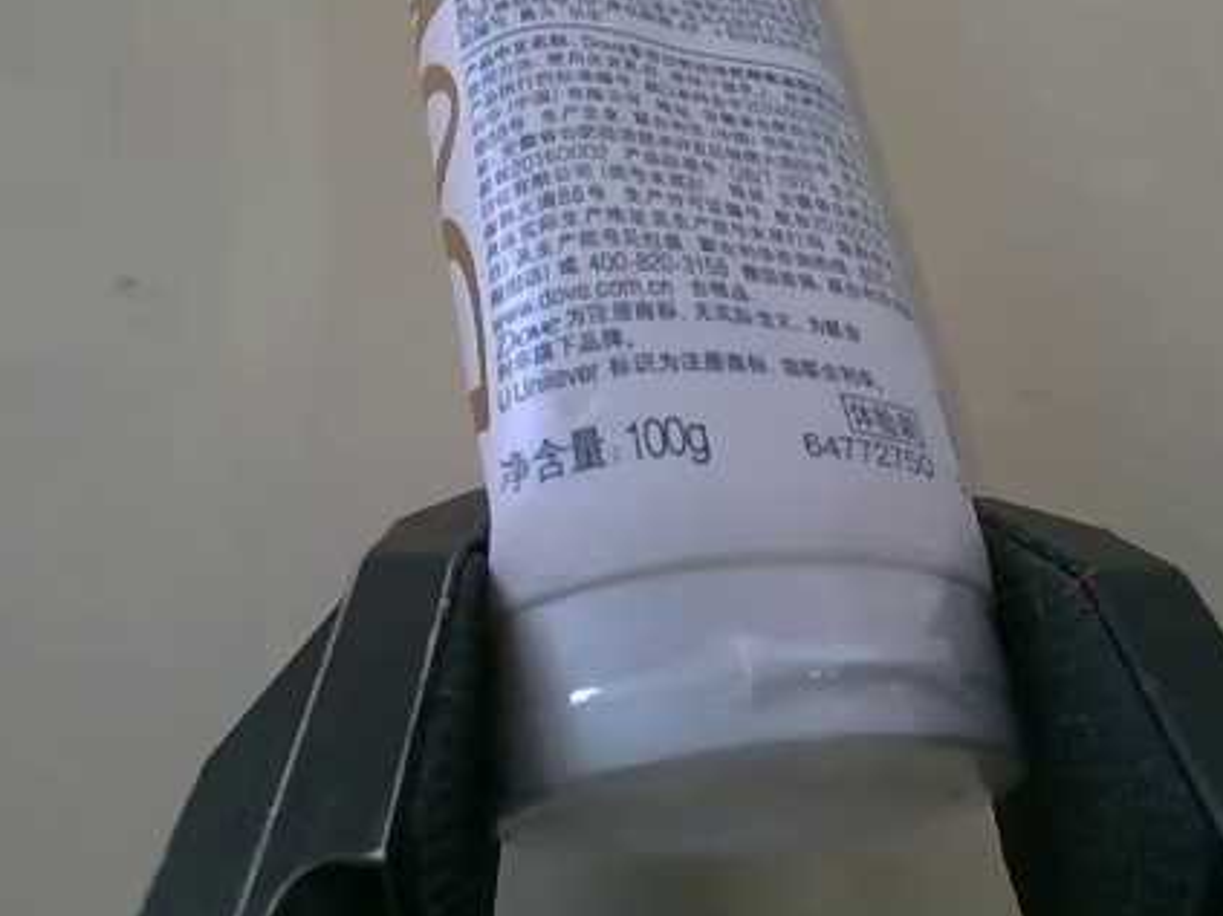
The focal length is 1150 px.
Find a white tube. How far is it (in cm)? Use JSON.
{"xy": [735, 553], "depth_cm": 7.3}
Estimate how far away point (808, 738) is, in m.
0.07
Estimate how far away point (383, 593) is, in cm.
7.4
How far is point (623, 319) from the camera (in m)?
0.08
